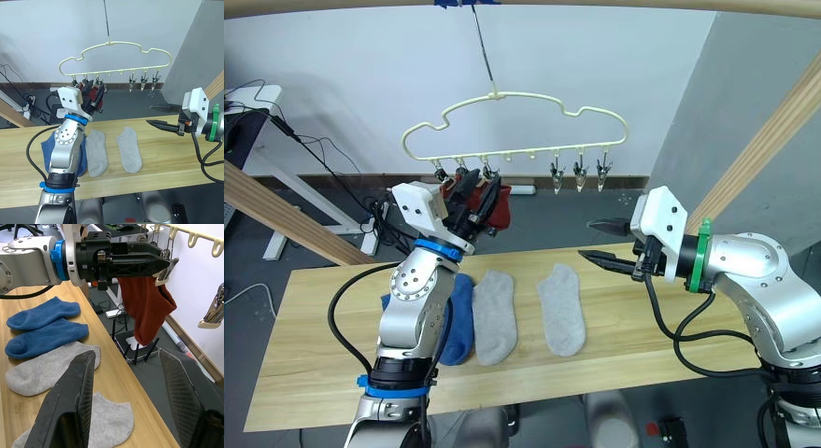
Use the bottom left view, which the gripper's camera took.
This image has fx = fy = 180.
What's the distance from my viewpoint to the surface at column 100, row 383 (millimeters)? 360 mm.
What's the distance from my viewpoint to the surface at column 221, row 393 (millimeters)? 63 mm.
What's the distance from my viewpoint to the surface at column 33, row 413 (millimeters)? 311 mm.
What's the distance from my viewpoint to the surface at column 14, row 250 (millimeters)? 223 mm.
What's the distance from my viewpoint to the surface at column 113, row 431 (millimeters)? 298 mm.
What's the distance from my viewpoint to the surface at column 135, row 432 (millimeters)? 304 mm.
How far away from the viewer does the surface at column 195, row 399 sit (millimeters)? 62 mm.
